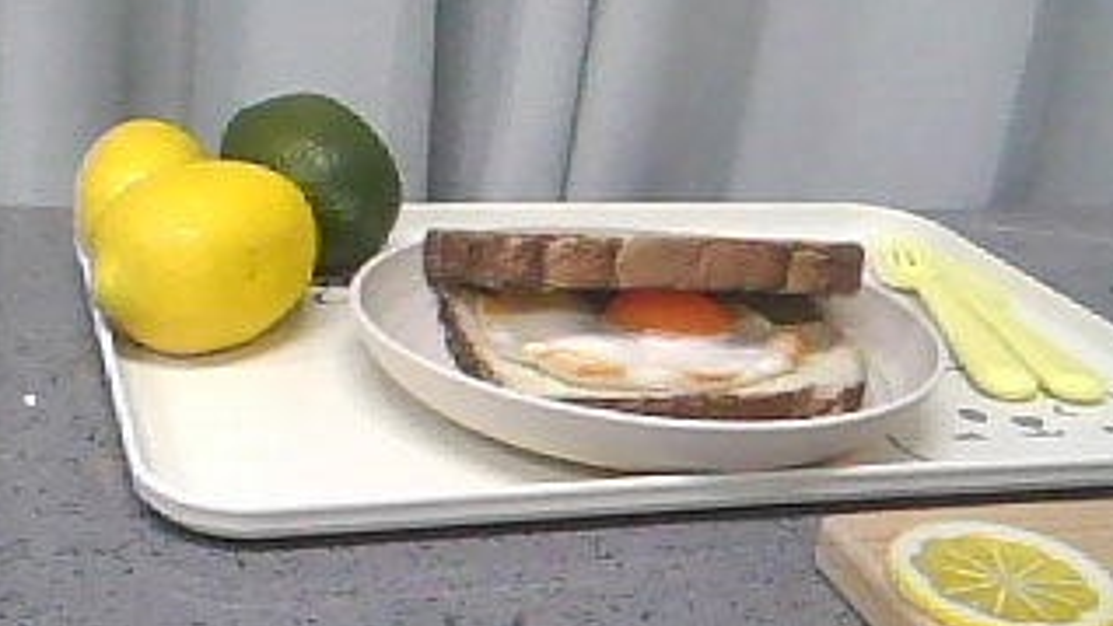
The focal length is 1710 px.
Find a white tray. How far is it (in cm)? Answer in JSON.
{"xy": [281, 435], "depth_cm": 52.8}
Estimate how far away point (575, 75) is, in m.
0.782
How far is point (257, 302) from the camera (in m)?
0.570
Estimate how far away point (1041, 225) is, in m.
0.816
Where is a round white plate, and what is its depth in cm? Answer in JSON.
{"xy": [390, 295], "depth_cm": 60.4}
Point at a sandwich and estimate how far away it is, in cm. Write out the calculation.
Pixel: (649, 326)
Opposite edges: (442, 325), (838, 325)
Apparent span = 838 - 442 = 396 px
True span ≈ 13.8 cm
Distance = focal length * true span / apparent span = 1710 * 13.8 / 396 = 59.6 cm
